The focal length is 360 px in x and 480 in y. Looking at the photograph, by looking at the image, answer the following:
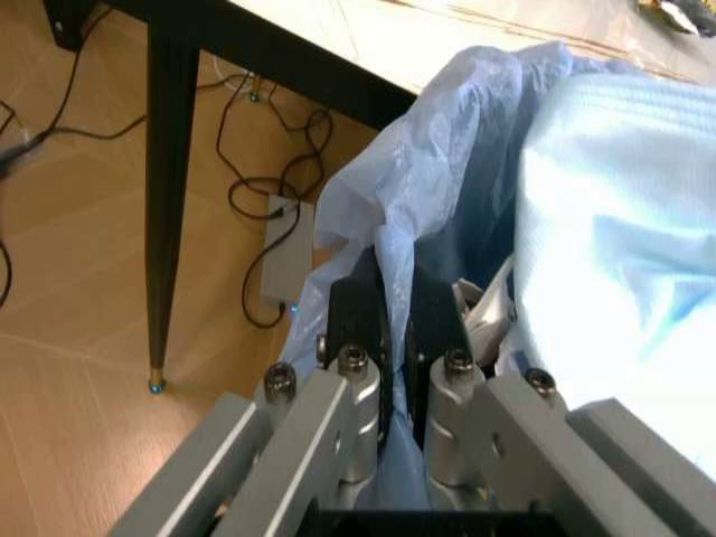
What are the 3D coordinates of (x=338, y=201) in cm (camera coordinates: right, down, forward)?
(-0.7, -2.1, 13.8)

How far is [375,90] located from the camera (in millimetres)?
264

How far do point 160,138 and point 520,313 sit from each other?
1.358ft

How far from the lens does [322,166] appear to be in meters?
1.22

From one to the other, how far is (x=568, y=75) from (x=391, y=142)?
7.0 centimetres

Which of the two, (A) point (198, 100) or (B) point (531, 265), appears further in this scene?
(A) point (198, 100)

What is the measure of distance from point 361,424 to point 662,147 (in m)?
0.12

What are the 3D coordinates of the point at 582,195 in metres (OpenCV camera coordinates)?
(0.081, -0.022, 0.128)

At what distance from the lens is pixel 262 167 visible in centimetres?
113.5

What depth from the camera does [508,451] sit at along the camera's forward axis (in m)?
0.07

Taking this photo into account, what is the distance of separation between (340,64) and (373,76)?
0.02 meters

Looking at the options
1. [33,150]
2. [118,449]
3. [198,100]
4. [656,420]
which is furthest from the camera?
[198,100]

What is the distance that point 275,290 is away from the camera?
961mm

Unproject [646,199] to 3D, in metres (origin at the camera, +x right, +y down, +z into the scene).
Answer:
(0.102, -0.020, 0.126)

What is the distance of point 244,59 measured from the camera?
27.1cm

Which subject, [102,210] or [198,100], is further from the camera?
[198,100]

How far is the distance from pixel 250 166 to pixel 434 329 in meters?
1.11

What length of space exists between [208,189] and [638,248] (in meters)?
1.07

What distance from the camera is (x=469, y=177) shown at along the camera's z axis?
0.14m

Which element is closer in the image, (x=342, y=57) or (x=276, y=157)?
(x=342, y=57)

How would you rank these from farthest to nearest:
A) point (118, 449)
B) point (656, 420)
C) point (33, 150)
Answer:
1. point (33, 150)
2. point (118, 449)
3. point (656, 420)

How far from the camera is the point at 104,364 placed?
81.0cm

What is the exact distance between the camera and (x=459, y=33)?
11.60 inches
